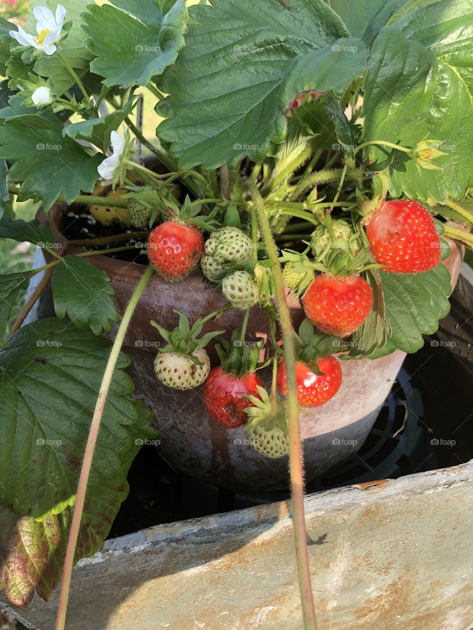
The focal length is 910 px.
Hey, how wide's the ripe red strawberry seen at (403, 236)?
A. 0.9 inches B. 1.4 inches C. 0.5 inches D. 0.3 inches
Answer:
B.
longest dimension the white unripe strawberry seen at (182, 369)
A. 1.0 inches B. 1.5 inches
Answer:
A.
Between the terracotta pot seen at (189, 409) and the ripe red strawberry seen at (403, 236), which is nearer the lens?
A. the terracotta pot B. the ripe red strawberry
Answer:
B.
